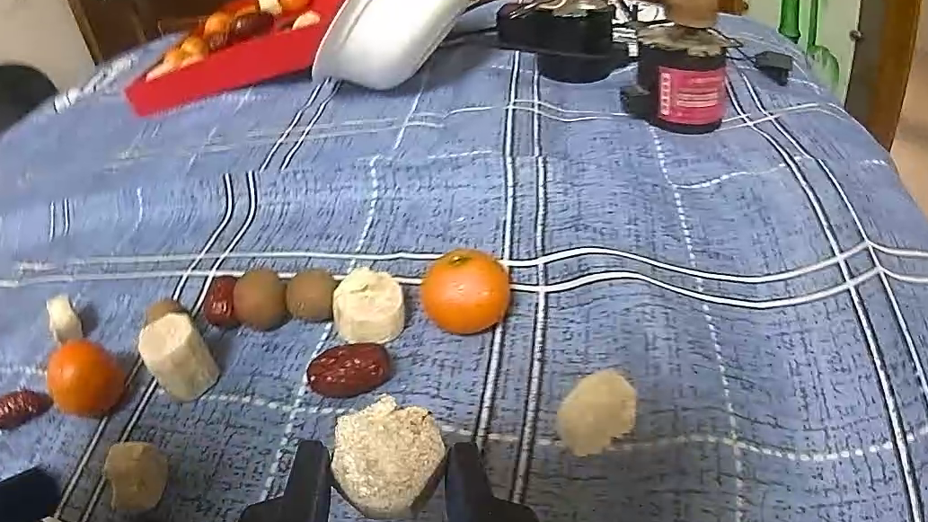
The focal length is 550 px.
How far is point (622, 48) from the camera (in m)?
0.334
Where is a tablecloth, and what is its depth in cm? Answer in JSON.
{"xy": [707, 327], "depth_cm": 18.2}
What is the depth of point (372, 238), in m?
0.263
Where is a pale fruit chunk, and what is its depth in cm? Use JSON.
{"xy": [390, 469], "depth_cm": 11.4}
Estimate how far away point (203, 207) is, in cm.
31.4
